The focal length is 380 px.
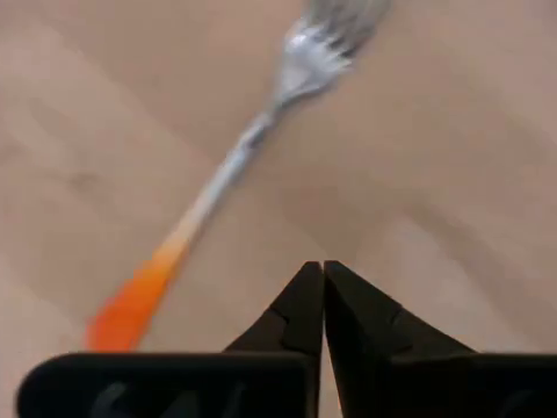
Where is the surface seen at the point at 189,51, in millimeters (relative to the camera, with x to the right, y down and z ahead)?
(-36, -64, 153)

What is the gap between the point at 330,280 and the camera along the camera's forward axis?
0.295 feet

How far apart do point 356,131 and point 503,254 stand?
0.08 metres

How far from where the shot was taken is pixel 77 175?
159 millimetres

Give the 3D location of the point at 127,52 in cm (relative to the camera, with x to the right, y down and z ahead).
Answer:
(-6.2, -6.4, 15.4)

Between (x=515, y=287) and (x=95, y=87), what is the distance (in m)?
0.20

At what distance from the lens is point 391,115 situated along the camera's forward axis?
15.2cm

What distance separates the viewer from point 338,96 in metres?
0.15

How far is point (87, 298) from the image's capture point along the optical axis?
0.16 meters

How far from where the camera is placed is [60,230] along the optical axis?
16.1 cm

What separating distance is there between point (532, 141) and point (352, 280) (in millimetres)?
115

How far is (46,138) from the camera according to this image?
158mm

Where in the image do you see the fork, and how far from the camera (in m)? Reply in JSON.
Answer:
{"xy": [217, 184], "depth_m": 0.157}

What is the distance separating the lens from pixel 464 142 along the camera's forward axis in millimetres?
152

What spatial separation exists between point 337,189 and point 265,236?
1.41 inches
